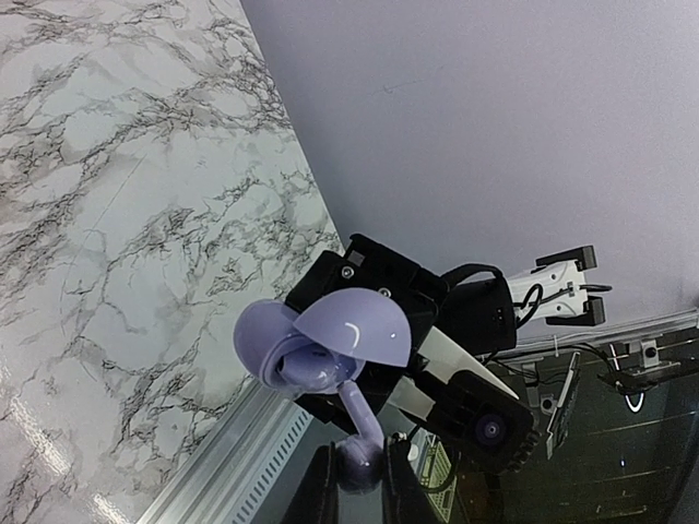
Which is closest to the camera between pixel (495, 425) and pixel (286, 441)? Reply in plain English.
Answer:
Should be pixel (495, 425).
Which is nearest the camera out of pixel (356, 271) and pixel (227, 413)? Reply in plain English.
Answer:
Pixel (356, 271) is nearer.
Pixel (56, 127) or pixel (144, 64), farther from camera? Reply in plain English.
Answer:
I'd go with pixel (144, 64).
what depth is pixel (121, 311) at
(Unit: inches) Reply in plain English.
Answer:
About 11.7 inches from the camera.
